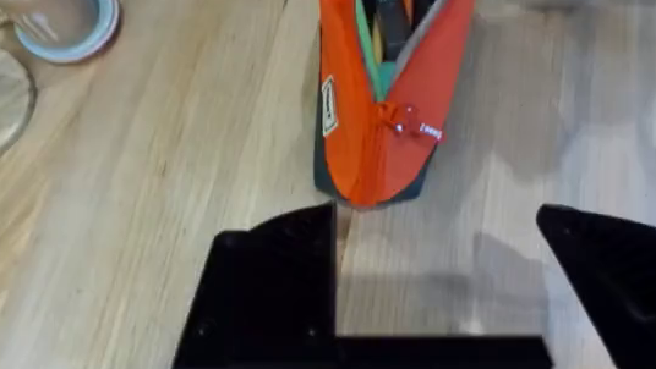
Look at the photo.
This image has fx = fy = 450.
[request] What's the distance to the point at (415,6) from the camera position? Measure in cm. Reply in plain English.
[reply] About 31.4 centimeters.
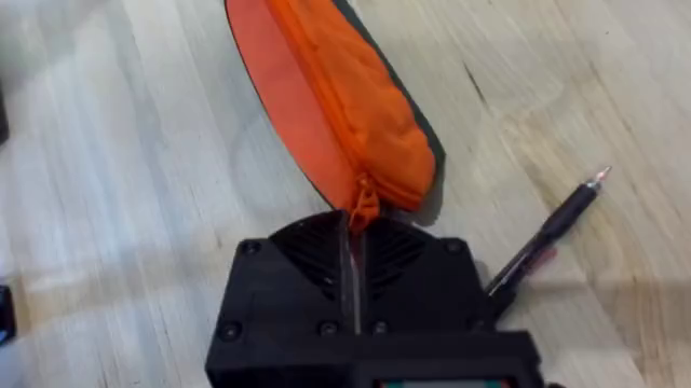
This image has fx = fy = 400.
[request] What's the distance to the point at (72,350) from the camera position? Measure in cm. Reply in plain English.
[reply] About 30.9 centimeters.
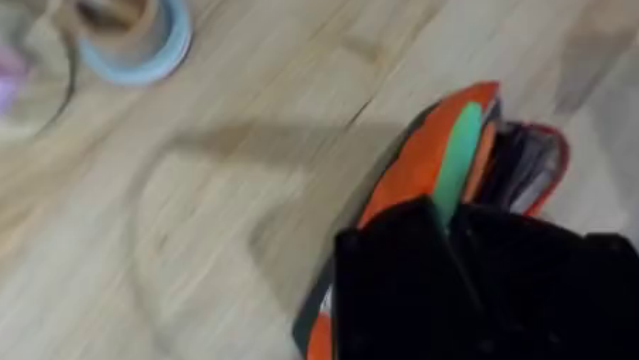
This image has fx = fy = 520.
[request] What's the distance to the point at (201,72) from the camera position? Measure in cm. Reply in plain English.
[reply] About 39.5 centimeters.
